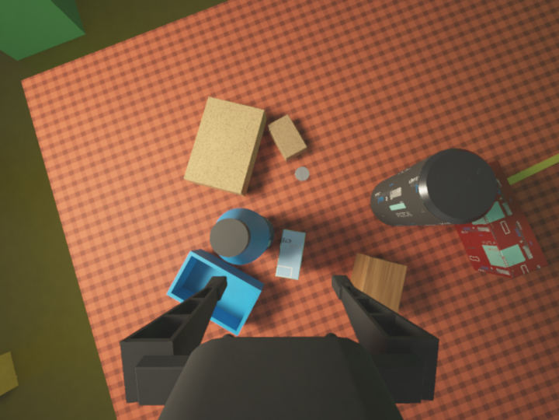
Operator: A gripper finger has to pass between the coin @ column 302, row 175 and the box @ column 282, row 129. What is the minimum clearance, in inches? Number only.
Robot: 0.6
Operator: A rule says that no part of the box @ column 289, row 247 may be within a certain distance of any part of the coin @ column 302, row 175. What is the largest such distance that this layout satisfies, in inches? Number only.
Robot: 2.8
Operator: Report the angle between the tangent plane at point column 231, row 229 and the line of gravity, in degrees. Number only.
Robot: 90
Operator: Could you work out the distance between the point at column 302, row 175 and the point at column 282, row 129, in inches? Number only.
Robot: 2.7
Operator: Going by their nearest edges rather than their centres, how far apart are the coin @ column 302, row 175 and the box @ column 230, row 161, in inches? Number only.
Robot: 2.4
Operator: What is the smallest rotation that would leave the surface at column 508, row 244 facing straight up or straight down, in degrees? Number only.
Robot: 0
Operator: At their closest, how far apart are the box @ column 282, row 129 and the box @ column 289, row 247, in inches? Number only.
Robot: 3.8
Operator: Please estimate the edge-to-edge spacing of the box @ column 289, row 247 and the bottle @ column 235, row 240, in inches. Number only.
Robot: 0.5
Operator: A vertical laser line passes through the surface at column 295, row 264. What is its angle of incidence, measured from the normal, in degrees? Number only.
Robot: 1
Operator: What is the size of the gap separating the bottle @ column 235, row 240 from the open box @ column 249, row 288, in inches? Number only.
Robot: 1.0
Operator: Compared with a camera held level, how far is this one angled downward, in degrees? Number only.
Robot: 85
